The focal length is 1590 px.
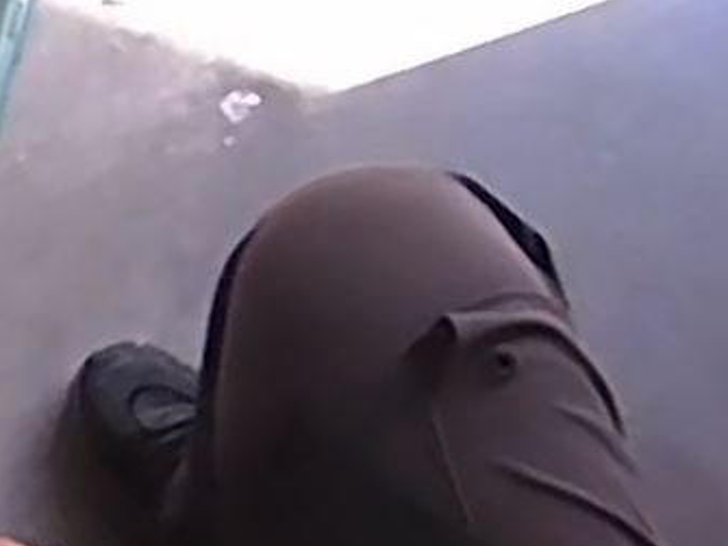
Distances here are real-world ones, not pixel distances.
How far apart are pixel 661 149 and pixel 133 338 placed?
370mm

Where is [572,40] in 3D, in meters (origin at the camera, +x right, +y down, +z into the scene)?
(0.135, -0.153, 1.065)

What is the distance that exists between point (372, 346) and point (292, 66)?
238.5 cm

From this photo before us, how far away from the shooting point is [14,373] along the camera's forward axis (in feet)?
3.205

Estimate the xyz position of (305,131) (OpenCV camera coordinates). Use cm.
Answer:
(-3.9, -9.3, 105.5)

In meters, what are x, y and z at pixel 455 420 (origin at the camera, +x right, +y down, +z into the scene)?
(0.028, 0.045, 0.502)

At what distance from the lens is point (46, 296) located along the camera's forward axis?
1.015 metres

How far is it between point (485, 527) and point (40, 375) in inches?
21.37

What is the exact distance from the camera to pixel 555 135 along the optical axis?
1065 mm

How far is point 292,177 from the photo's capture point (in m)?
1.053

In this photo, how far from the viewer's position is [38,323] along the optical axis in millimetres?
999

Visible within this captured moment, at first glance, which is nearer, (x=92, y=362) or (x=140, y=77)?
(x=92, y=362)

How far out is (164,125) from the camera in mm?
1078

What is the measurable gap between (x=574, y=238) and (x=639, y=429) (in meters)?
0.131

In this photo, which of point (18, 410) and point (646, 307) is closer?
point (18, 410)

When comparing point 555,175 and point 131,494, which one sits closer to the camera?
point 131,494

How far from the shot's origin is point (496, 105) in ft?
3.474

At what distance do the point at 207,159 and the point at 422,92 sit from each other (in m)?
0.148

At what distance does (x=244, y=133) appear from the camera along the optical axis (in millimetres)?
1054

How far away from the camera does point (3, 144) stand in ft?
3.379

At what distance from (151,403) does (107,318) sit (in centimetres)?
11.1
